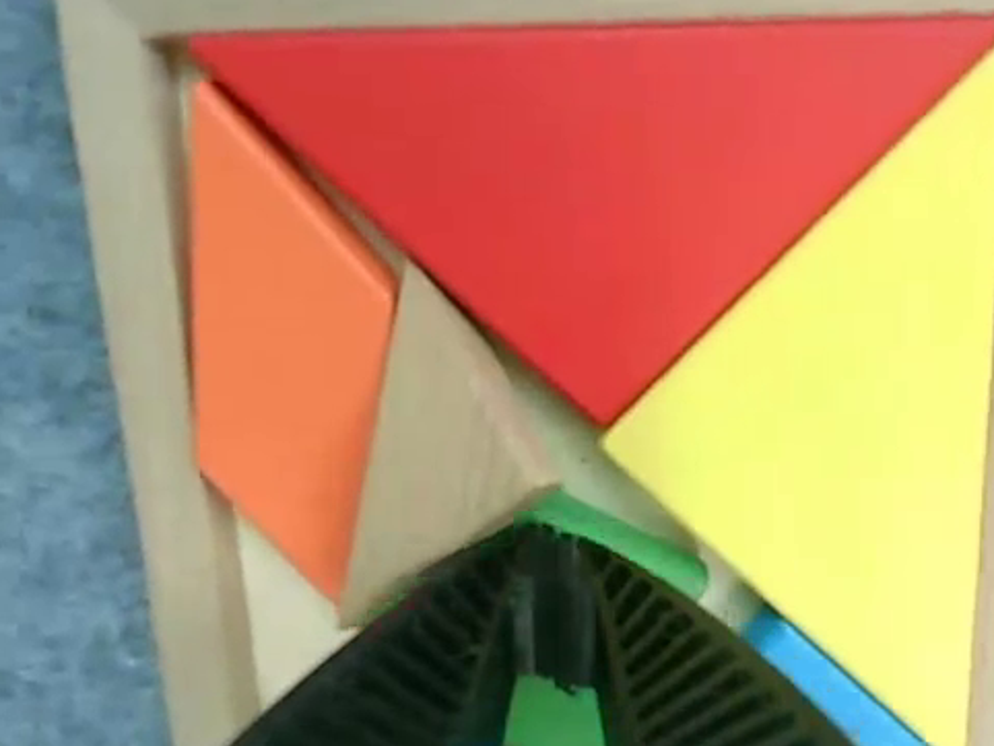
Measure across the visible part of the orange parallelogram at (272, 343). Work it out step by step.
Physical span ≈ 2.6 cm
Edges: (190, 343), (390, 343)
Span in pixels = 390 − 190 = 200 px
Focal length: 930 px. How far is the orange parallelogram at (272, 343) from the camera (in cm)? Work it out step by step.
Depth = focal length × physical span / span in pixels = 930 × 2.6 / 200 = 12.1 cm
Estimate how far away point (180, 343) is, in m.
0.121
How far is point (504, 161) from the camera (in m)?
0.112
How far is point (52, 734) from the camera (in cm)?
14.2
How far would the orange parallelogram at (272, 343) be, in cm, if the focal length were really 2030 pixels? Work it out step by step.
Depth = focal length × physical span / span in pixels = 2030 × 2.6 / 200 = 26.4 cm
